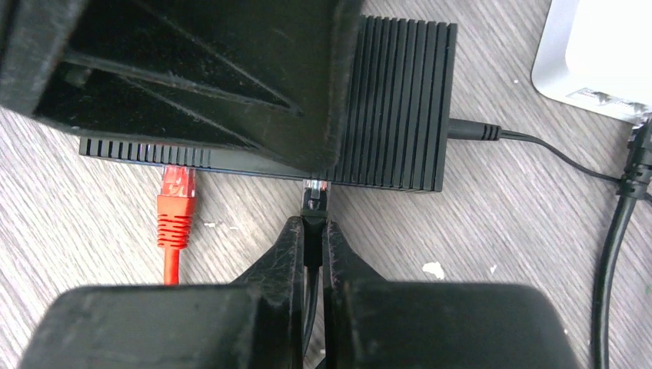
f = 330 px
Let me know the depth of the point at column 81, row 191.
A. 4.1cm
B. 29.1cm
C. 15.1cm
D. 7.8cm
C

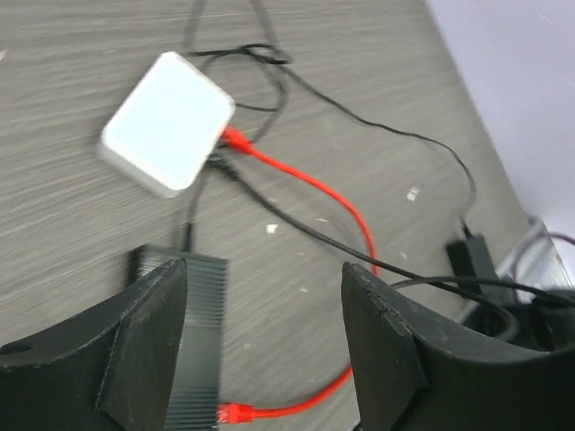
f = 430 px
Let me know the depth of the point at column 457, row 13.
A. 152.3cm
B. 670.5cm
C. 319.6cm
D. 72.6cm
D

